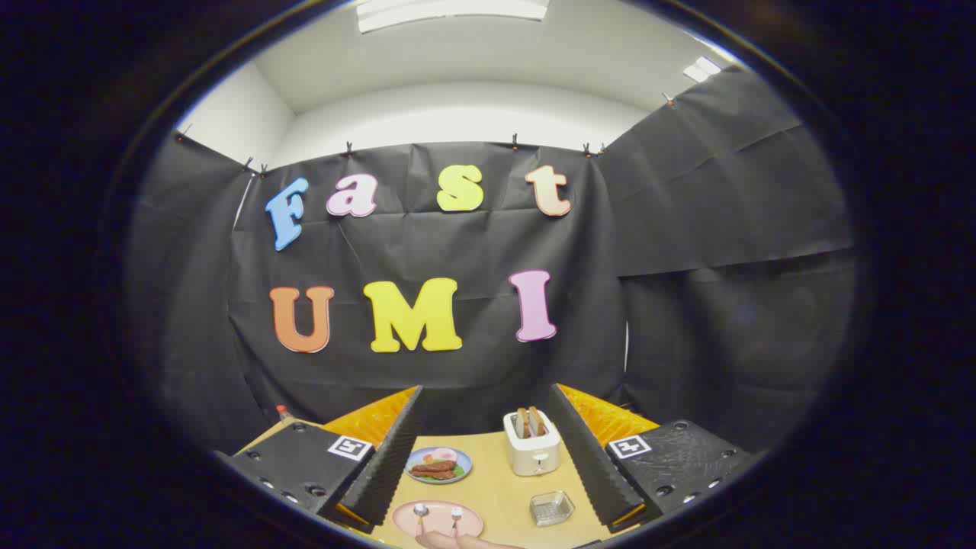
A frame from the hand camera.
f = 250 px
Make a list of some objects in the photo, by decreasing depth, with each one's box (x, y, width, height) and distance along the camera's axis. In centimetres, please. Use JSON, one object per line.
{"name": "orange letter", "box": [525, 165, 46, 52], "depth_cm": 102.4}
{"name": "yellow letter", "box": [436, 165, 47, 46], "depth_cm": 95.6}
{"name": "pink letter", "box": [509, 270, 48, 72], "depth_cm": 91.7}
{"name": "pink letter", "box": [326, 174, 51, 43], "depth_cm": 86.1}
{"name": "yellow letter", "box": [364, 278, 98, 74], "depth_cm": 85.8}
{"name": "bread slice", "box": [515, 407, 16, 31], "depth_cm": 53.5}
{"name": "white toaster", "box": [502, 410, 58, 66], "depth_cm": 42.7}

